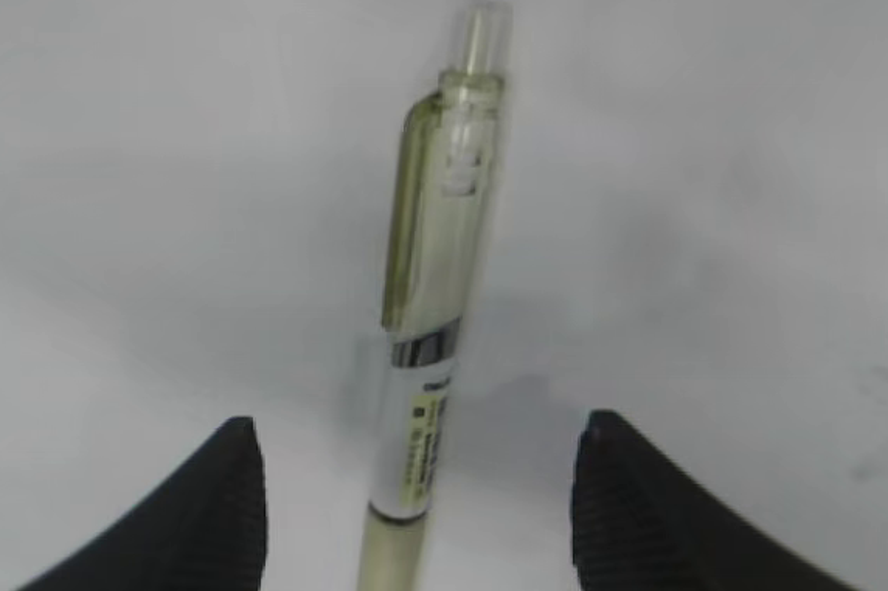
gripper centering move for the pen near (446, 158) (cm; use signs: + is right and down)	(+0.6, -3.9)
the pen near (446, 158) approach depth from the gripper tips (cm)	2.2
